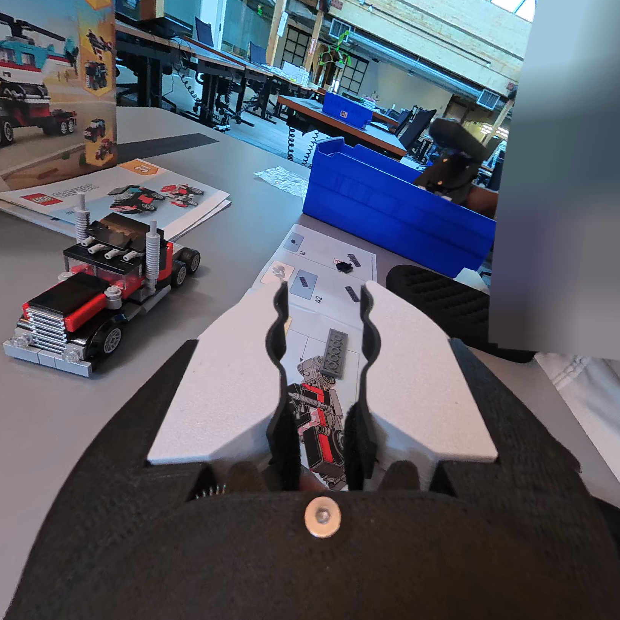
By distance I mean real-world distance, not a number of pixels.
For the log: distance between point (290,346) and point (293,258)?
approximately 15 cm
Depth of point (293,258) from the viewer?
approximately 35 cm
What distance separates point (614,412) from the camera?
approximately 26 cm
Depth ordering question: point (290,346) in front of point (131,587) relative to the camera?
no
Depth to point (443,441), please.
approximately 6 cm
